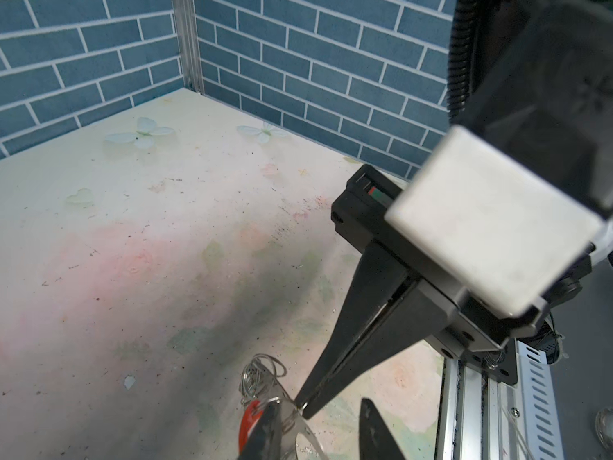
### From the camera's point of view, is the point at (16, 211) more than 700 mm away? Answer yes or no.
No.

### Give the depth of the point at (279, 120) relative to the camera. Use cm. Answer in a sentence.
The point at (279, 120) has a depth from the camera of 70.8 cm.

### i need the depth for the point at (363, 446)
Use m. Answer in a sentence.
The distance between the lens and the point at (363, 446) is 0.075 m.

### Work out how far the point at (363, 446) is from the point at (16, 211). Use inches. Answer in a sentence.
Measured in 3D, the distance from the point at (363, 446) to the point at (16, 211) is 20.1 in.

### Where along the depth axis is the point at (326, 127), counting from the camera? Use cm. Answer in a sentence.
Along the camera's viewing axis, the point at (326, 127) is 66.3 cm out.

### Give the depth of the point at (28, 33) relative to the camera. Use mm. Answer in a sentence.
The point at (28, 33) is at a depth of 451 mm.

